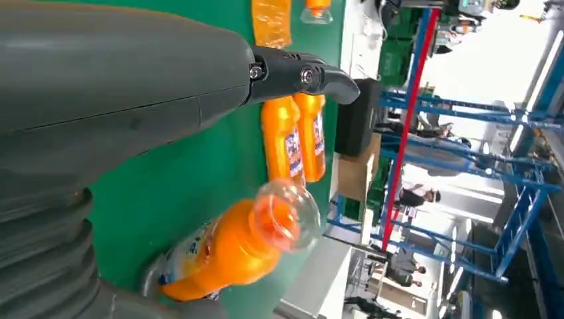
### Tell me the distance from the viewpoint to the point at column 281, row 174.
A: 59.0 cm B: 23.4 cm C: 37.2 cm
A: 59.0 cm

